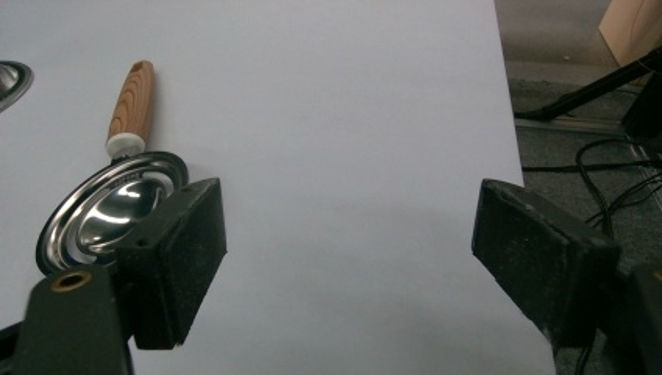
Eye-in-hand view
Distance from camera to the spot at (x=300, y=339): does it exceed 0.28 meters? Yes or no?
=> no
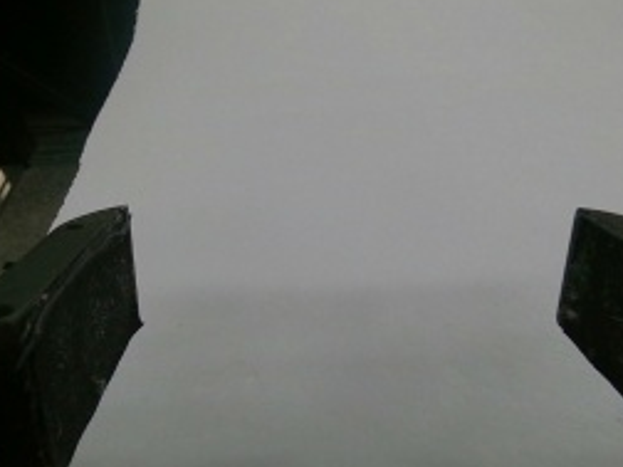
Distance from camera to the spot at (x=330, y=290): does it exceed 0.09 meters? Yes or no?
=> yes
